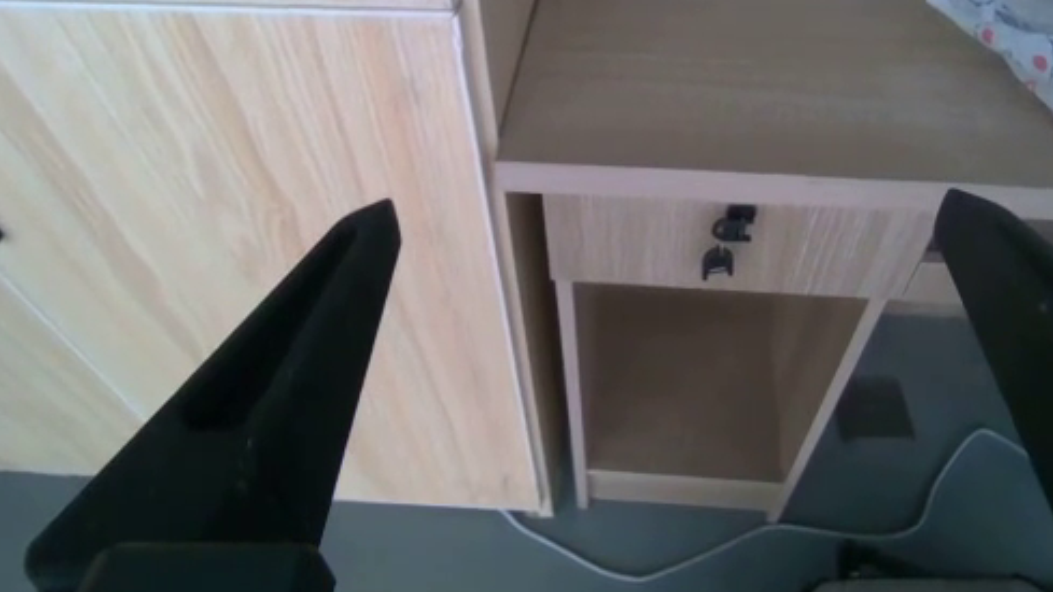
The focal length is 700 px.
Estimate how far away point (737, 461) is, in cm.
96.7
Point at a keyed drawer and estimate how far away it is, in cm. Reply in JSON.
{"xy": [821, 250], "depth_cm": 55.0}
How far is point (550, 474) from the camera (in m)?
0.92
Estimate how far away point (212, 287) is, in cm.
61.4
